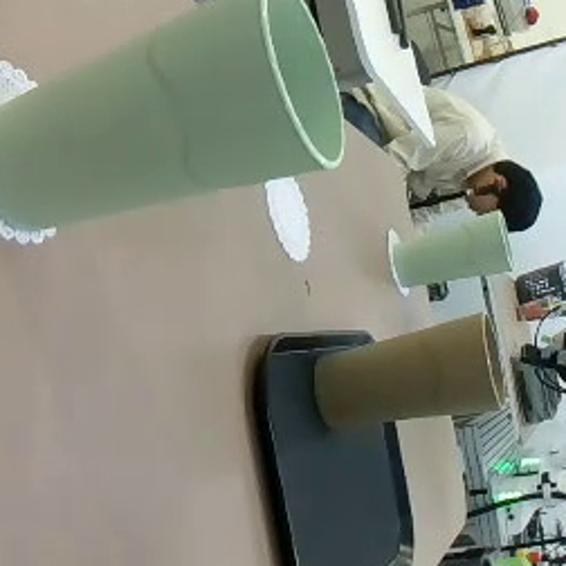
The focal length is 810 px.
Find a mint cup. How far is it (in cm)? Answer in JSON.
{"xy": [223, 99], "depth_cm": 30.7}
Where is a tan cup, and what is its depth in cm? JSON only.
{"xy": [441, 369], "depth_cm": 65.8}
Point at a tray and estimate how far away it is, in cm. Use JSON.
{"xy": [338, 479], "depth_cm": 71.1}
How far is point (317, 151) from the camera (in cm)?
31.9
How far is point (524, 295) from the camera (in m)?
3.14
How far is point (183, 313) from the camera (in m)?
0.53
